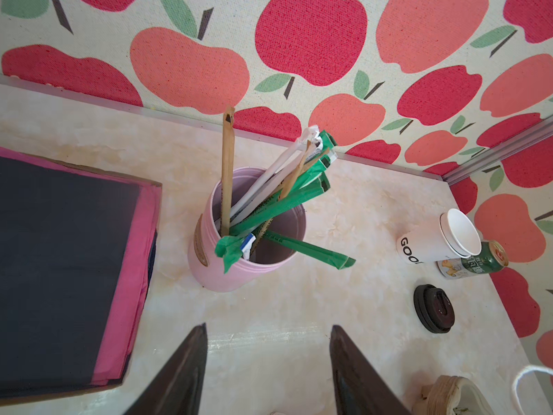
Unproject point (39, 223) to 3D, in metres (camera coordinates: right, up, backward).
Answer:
(-0.253, -0.016, -0.238)

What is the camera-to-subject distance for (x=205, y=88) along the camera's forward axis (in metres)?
0.408

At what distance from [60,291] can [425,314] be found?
0.592 metres

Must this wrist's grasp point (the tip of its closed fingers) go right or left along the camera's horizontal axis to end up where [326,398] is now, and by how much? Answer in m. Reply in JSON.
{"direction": "right", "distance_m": 0.077}

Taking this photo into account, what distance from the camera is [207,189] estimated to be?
39.0cm

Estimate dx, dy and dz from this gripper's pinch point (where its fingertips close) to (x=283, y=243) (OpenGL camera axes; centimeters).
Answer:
(1.2, 1.4, -15.4)

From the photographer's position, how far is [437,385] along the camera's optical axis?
0.389m

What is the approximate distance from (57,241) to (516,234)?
102.4 centimetres

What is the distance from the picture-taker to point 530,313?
0.660 m

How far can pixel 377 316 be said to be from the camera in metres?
0.449

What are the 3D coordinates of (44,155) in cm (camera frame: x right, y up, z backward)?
(-31.3, 6.5, -29.9)

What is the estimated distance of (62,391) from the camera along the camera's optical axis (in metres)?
0.198

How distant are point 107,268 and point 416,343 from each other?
537 mm

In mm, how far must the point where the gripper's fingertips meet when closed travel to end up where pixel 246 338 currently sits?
268

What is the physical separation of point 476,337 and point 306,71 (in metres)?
0.658

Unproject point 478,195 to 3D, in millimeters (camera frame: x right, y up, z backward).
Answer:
(649, 38, -775)

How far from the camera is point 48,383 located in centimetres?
20.0

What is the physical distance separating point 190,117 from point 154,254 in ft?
0.917

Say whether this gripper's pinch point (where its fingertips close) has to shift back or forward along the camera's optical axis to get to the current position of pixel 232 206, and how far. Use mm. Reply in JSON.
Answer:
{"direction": "forward", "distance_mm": 180}

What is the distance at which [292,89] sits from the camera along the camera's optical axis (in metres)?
0.443

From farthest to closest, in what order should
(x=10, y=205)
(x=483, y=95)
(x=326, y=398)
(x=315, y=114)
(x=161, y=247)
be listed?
(x=483, y=95) > (x=315, y=114) > (x=326, y=398) > (x=161, y=247) > (x=10, y=205)

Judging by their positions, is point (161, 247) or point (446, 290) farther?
point (446, 290)

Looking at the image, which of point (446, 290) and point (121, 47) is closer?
point (121, 47)

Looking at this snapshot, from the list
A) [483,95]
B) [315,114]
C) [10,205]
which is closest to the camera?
[10,205]

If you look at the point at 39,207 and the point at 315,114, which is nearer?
the point at 39,207

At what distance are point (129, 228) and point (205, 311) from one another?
143 millimetres

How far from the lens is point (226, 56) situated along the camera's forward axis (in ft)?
1.202
